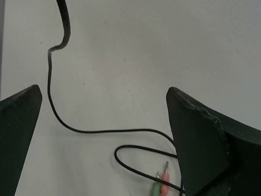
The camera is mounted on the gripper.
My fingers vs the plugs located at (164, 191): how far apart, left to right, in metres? 0.063 metres to the right
